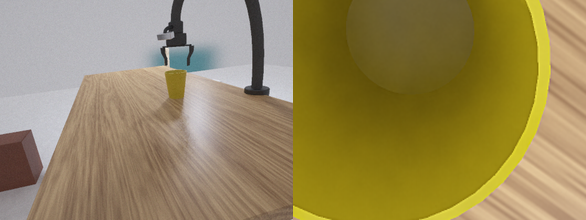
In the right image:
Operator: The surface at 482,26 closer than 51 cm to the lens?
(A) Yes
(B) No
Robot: A
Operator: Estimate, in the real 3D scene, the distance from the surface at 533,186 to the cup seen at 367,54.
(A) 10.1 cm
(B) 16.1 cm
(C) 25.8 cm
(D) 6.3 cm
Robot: A
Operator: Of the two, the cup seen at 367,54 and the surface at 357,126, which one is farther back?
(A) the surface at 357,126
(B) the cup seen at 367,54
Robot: B
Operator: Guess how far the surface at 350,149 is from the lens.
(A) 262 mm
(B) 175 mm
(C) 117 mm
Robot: B
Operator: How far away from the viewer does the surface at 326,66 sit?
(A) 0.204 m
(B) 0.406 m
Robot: A
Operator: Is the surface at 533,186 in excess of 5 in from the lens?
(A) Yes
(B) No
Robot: A
